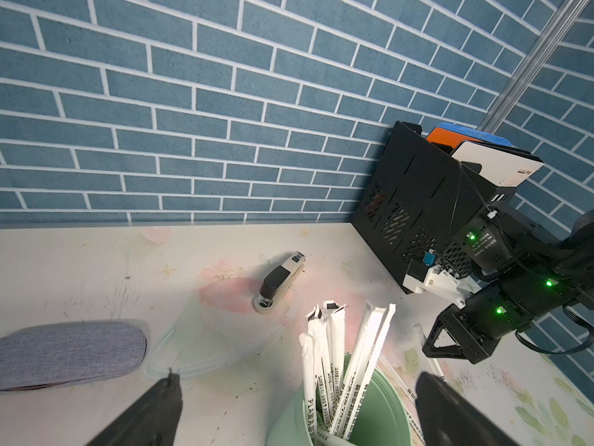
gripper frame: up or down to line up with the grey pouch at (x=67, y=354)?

down

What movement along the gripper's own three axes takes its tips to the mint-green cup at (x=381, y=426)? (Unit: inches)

3.2 to the right, 6.7 down, 3.0 forward

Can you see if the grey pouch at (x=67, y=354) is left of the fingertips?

yep

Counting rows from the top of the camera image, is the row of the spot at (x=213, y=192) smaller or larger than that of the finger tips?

smaller

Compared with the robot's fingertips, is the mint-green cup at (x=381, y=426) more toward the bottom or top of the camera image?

bottom

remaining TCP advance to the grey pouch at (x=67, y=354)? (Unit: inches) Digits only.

5.8

